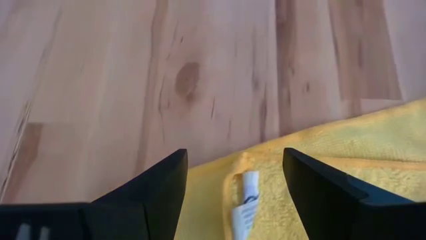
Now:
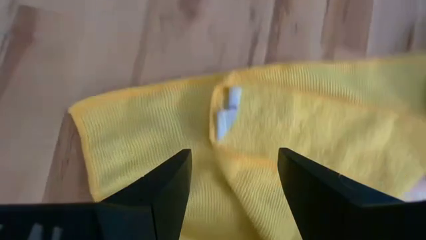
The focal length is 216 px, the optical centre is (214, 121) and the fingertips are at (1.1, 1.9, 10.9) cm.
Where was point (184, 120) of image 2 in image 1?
[193, 224]
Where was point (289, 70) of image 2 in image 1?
[309, 135]
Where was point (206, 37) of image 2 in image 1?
[208, 117]
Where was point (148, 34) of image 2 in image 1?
[147, 127]
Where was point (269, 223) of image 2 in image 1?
out of view
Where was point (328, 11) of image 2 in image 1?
[340, 63]
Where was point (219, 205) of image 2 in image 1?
out of view
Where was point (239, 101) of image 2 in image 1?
[257, 187]
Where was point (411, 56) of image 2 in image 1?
out of view
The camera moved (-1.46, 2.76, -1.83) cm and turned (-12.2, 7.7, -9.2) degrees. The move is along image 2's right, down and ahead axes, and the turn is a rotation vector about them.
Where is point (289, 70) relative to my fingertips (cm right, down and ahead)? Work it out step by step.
Match in image 1: (309, 135)
Lens distortion: small
Without the rotation = (309, 135) rotated by (12.2, -7.7, 9.2) degrees = (277, 101)
Parallax in y = 101 - 70 = 31 px
Pixels from centre = 101 - 121 = -20 px
Depth = (focal length * move down - pixels from centre * move ahead) / parallax = (216 * 2.76 - (-20) * (-1.83)) / 31 = (596.16 - 36.6) / 31 = 559.56 / 31 = 18.1 cm
Right of the camera = (x - centre x) * depth / focal length = (289 - 214) * 18.1 / 216 = 6.3 cm
Down from the camera = (y - centre y) * depth / focal length = (70 - 121) * 18.1 / 216 = -4.3 cm
From the fingertips = (right, down, depth) - fingertips = (6.3, -4.3, 18.1) - (1.1, 1.9, 10.9) = (5.2, -6.2, 7.2) cm
Would closing now pinch that exact spot? no
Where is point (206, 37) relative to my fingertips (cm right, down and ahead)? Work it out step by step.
Match in image 1: (208, 117)
Lens distortion: small
Without the rotation = (208, 117) rotated by (12.2, -7.7, 9.2) degrees = (183, 67)
Parallax in y = 67 - 37 = 30 px
Pixels from centre = 67 - 121 = -54 px
Depth = (focal length * move down - pixels from centre * move ahead) / parallax = (216 * 2.76 - (-54) * (-1.83)) / 30 = (596.16 - 98.82) / 30 = 497.34 / 30 = 16.6 cm
Right of the camera = (x - centre x) * depth / focal length = (206 - 214) * 16.6 / 216 = -0.6 cm
Down from the camera = (y - centre y) * depth / focal length = (37 - 121) * 16.6 / 216 = -6.5 cm
From the fingertips = (right, down, depth) - fingertips = (-0.6, -6.5, 16.6) - (1.1, 1.9, 10.9) = (-1.7, -8.4, 5.7) cm
Would closing now pinch that exact spot? no
